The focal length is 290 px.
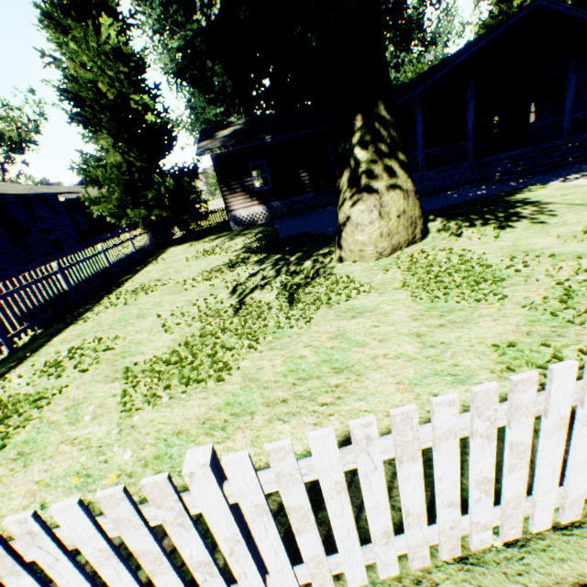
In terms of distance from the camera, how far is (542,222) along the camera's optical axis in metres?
7.18

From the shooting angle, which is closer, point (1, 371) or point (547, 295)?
point (547, 295)

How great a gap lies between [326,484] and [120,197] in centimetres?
1744

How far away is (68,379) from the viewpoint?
5.09 meters

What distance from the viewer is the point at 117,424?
3.70 m

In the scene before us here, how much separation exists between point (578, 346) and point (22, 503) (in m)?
6.00

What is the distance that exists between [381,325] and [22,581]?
415cm

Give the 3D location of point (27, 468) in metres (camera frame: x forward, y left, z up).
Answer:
(3.34, 3.02, -1.99)

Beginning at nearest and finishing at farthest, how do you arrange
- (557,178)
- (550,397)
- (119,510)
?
1. (119,510)
2. (550,397)
3. (557,178)

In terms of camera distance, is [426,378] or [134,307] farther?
[134,307]

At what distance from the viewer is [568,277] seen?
4566 mm

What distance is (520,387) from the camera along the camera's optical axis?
1358 millimetres

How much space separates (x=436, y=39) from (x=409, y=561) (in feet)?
298

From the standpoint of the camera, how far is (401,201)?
24.3 feet

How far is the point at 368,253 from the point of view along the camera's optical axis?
23.7 feet

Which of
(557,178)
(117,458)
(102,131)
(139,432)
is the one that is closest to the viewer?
(117,458)

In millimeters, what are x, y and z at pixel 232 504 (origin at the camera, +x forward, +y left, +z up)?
(1439, 299, -1037)

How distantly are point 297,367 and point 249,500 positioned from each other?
260 cm

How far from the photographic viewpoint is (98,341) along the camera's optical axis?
20.6ft

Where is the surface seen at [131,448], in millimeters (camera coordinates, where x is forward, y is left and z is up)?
(3258, 1797, -1726)

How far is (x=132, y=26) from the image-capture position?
14.6 m

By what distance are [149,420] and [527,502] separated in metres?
3.70

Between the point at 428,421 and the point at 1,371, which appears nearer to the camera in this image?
the point at 428,421
